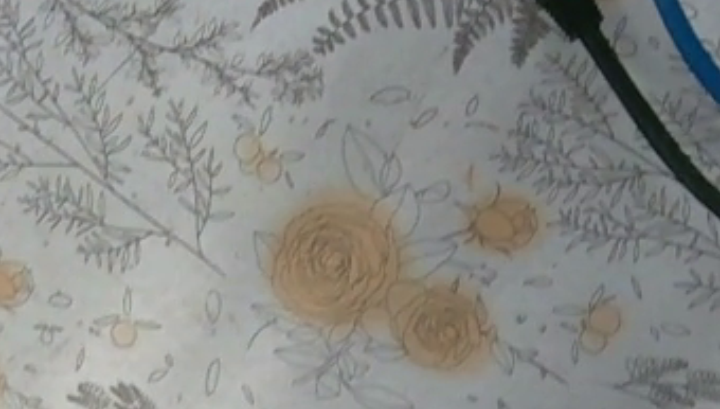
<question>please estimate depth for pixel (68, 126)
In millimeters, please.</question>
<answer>approx. 312 millimeters</answer>
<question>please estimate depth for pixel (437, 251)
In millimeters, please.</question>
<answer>approx. 310 millimeters</answer>
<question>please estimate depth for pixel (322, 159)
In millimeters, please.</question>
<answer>approx. 311 millimeters</answer>
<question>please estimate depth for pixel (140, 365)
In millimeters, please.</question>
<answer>approx. 311 millimeters</answer>
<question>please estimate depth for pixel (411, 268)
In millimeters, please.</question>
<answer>approx. 310 millimeters</answer>
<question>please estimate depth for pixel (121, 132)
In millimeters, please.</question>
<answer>approx. 312 millimeters</answer>
